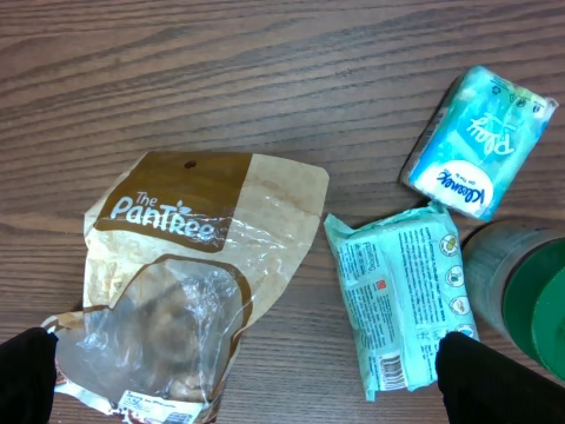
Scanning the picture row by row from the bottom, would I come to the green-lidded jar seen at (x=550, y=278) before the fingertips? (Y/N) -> N
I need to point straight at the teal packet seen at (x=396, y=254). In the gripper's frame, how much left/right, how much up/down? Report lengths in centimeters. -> right 8.1 centimeters / down 4.4 centimeters
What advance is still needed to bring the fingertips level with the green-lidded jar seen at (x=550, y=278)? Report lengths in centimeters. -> 6.5 centimeters
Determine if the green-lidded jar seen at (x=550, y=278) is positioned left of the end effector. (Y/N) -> N
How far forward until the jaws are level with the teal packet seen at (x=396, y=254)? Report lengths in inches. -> 4.7 inches
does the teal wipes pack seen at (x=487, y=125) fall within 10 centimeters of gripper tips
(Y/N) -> N
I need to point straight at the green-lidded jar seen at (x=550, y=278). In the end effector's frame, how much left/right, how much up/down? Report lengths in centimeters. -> right 12.7 centimeters / down 2.3 centimeters
